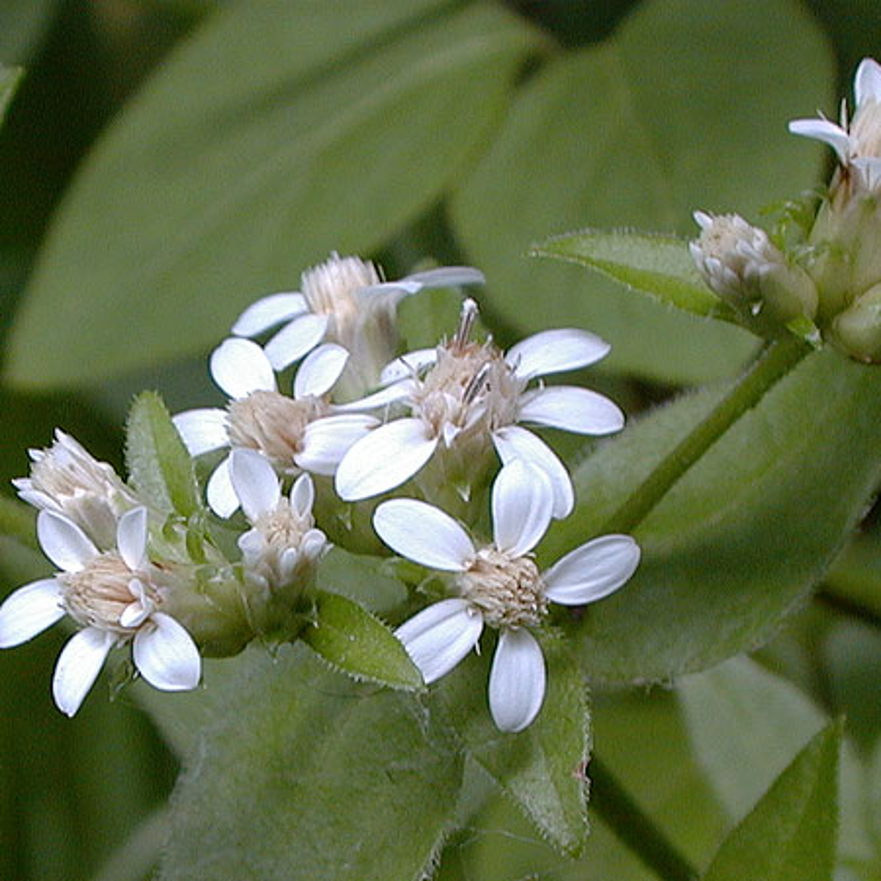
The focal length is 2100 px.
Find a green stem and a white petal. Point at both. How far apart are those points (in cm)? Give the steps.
Green stem: at (709, 431), depth ≈ 14.6 cm
White petal: at (556, 353), depth ≈ 14.9 cm
Offset across the image ≈ 1.2 cm
Depth offset = 14.9 − 14.6 = 0.3 cm
Distance = √(offset across the image² + depth offset²) = √(1.2² + 0.3²) = 1.2 cm
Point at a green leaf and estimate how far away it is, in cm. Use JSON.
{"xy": [733, 517], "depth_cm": 15.2}
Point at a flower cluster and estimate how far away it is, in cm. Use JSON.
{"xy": [341, 466], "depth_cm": 13.9}
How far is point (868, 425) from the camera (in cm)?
14.8
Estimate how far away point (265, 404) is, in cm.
14.5
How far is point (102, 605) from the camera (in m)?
0.135
